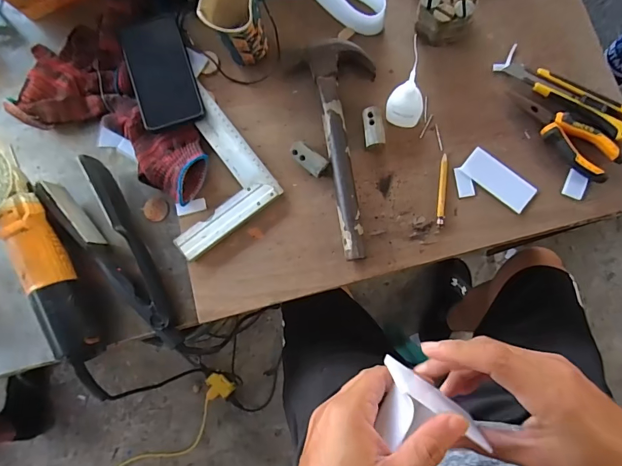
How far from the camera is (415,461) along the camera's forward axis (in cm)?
23.9

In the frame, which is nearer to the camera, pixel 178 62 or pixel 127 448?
pixel 178 62

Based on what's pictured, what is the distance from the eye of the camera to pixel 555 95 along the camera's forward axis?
501 millimetres

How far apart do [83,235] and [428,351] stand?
0.446 meters

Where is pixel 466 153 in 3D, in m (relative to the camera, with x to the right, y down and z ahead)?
(0.202, -0.103, 0.513)

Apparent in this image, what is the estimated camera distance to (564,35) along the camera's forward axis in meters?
0.523

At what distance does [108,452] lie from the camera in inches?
48.51

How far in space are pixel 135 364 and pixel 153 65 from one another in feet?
3.396

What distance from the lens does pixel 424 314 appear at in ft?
3.844

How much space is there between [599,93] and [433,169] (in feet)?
0.743

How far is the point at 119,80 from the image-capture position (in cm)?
58.8

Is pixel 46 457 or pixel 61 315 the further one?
pixel 46 457

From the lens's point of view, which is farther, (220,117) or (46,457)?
(46,457)

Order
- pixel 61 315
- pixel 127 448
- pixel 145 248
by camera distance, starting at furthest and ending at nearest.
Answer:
pixel 127 448, pixel 145 248, pixel 61 315

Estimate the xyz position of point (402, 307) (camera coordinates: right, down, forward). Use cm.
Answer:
(28.0, 22.7, 121.0)

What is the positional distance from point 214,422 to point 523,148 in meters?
1.126

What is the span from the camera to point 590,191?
48.6 cm

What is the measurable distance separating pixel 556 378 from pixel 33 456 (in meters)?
1.569

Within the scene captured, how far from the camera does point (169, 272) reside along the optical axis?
1.820 feet

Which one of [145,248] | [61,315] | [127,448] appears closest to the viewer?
[61,315]

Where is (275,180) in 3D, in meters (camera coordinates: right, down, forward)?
(-0.046, -0.068, 0.527)

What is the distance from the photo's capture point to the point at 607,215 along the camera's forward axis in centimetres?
48.0

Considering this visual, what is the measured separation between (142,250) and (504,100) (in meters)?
0.511
